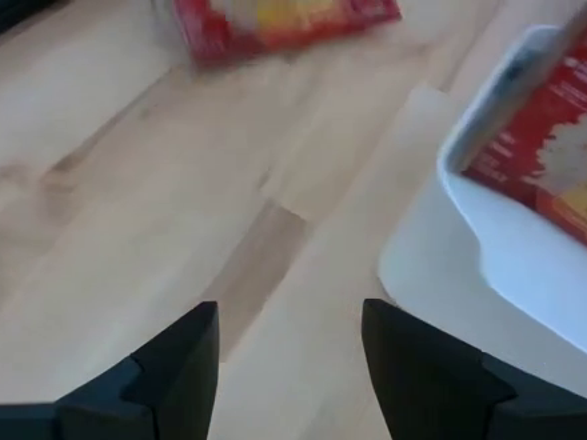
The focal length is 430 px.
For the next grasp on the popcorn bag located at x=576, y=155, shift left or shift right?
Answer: Easy: right.
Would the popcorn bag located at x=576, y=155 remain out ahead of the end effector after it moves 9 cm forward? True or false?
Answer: true
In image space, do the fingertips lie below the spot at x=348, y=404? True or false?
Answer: False.
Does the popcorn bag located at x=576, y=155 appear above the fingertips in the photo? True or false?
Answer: True.
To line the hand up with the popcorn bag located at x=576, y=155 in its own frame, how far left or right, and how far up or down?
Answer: The gripper should go 16.7 cm to the right and 2.1 cm up.
